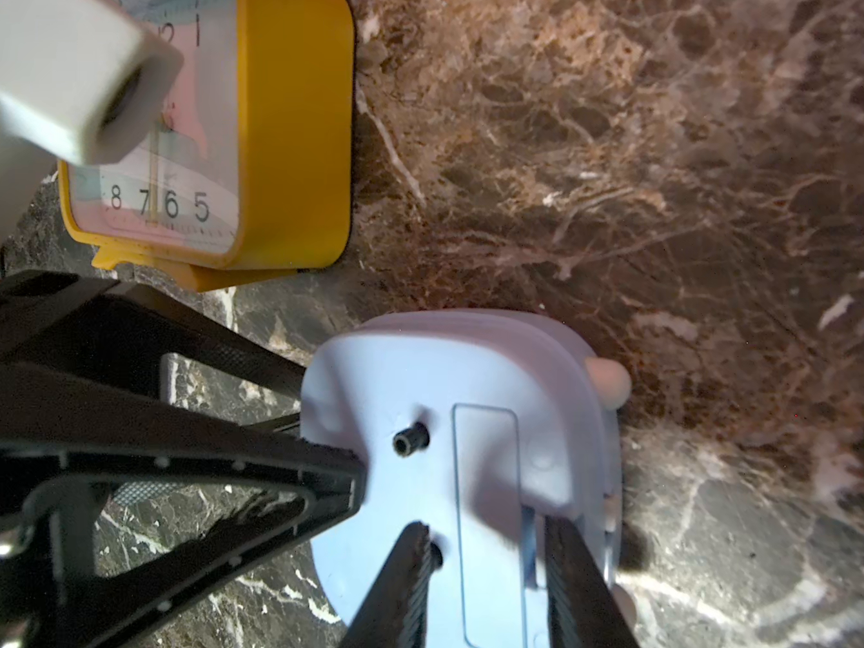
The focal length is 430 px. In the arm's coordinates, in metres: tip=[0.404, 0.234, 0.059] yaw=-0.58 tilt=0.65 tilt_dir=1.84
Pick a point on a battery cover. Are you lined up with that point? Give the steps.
Battery cover: at (487, 464)
Where the gripper would land, going straight down: (498, 528)
Gap right in the picture ≈ -0.002 m
Gap up in the picture ≈ 0.014 m
Picture right, in the arm's axes = (cos(yaw), sin(yaw)) = (cos(-0.58), sin(-0.58)) = (0.836, -0.548)
Picture up, in the arm's axes = (-sin(yaw), cos(yaw)) = (0.548, 0.836)
Move = gap right × picture right + gap up × picture up = -0.002 × (0.836, -0.548) + 0.014 × (0.548, 0.836) = (0.006, 0.013) m
New position = tip + move = (0.404, 0.234) + (0.006, 0.013) = (0.410, 0.247) m
Distance to move = √(0.006² + 0.013²) = 0.014 m
Lined up (within 0.02 m)? 0.014 < 0.02, so yes
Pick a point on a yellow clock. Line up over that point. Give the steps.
Yellow clock: at (284, 97)
Where the gripper would land, going straight down: (498, 528)
Gap right in the picture ≈ -0.080 m
Gap up in the picture ≈ 0.106 m
Picture right, in the arm's axes = (cos(yaw), sin(yaw)) = (cos(-0.58), sin(-0.58)) = (0.836, -0.548)
Picture up, in the arm's axes = (-sin(yaw), cos(yaw)) = (0.548, 0.836)
Move = gap right × picture right + gap up × picture up = -0.080 × (0.836, -0.548) + 0.106 × (0.548, 0.836) = (-0.009, 0.132) m
New position = tip + move = (0.404, 0.234) + (-0.009, 0.132) = (0.395, 0.366) m
Distance to move = √((-0.009)² + 0.132²) = 0.132 m
Lined up already (within 0.02 m)? 0.132 ≥ 0.02, so no
